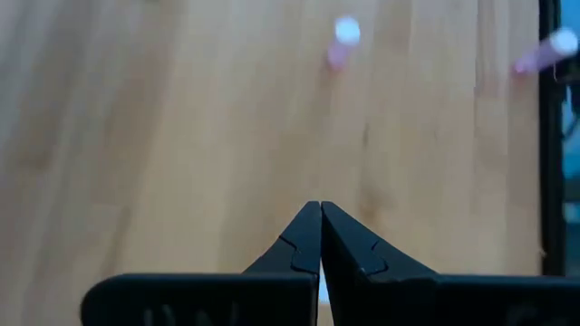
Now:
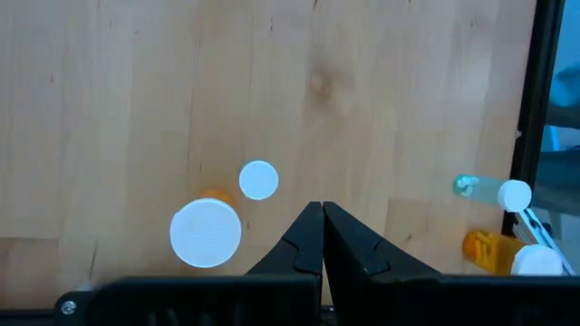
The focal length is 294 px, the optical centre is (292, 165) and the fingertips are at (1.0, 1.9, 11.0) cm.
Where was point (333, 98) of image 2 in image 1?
[377, 216]
